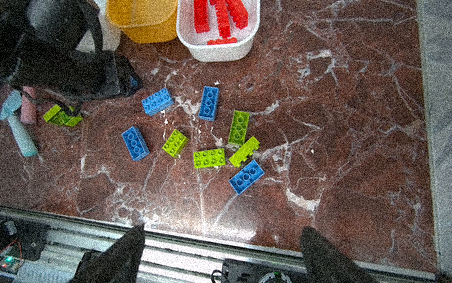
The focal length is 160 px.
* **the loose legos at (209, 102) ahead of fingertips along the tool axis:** 11 in.
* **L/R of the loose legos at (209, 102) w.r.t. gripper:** Left.
